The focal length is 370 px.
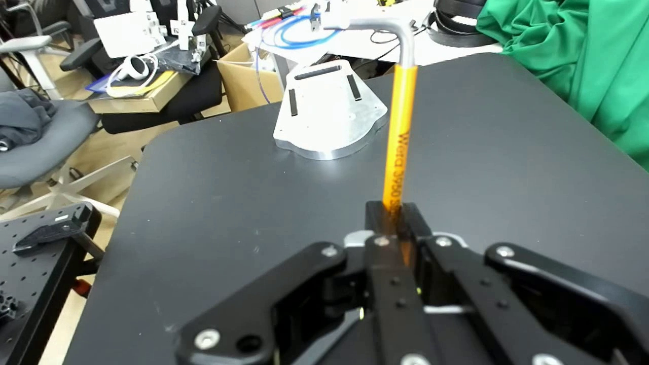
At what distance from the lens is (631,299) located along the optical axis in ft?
0.322

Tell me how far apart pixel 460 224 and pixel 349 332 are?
1.218 ft

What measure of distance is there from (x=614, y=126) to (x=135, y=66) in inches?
60.12

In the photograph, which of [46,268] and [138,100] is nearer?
[46,268]

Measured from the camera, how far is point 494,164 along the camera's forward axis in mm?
486

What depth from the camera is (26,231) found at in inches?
21.32

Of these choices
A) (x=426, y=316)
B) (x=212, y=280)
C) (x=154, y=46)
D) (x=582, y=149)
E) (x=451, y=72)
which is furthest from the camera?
(x=154, y=46)

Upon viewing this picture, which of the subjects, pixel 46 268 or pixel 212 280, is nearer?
pixel 212 280

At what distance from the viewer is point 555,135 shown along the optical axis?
500 millimetres

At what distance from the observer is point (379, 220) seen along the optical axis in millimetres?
149

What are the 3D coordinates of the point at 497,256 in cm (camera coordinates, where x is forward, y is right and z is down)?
(11.8, 5.4, 2.3)

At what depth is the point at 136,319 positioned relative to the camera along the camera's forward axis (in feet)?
1.395

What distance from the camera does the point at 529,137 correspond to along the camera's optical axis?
1.669 feet

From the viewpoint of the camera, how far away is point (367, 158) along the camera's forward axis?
1.778 ft

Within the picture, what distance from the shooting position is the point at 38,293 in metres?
0.442

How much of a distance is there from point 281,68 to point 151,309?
89.5 centimetres

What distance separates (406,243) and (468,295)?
6.0 cm

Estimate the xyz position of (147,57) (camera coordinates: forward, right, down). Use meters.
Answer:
(1.461, -0.703, -0.500)

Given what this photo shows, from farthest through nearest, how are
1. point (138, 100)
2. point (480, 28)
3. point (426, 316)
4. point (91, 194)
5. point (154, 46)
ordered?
point (91, 194) > point (154, 46) > point (138, 100) > point (480, 28) > point (426, 316)

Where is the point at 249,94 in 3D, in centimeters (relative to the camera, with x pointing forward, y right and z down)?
(151.7, -31.8, -36.7)

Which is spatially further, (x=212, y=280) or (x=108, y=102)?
(x=108, y=102)

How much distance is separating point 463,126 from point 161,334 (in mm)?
479

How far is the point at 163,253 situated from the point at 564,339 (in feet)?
1.573
